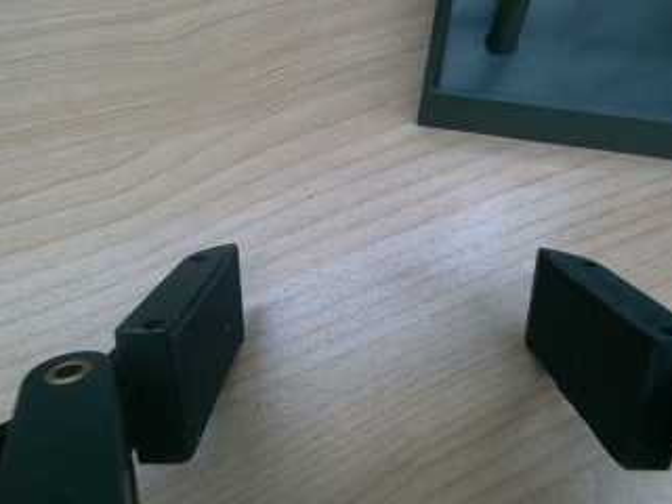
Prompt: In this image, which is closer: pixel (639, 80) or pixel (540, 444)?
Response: The closer one is pixel (540, 444).

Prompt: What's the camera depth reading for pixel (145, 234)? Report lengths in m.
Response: Approximately 0.124 meters.

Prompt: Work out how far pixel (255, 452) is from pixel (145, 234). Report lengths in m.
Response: Just about 0.064 meters.

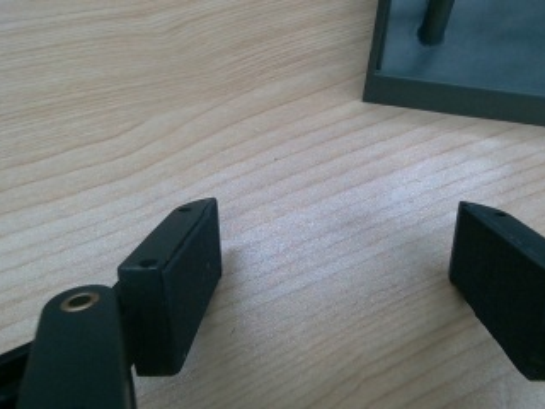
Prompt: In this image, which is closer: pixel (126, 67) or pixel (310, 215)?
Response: The closer one is pixel (310, 215).

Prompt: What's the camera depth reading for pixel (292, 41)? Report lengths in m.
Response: Approximately 0.158 meters.

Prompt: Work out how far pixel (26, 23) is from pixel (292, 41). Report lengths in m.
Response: Just about 0.119 meters.

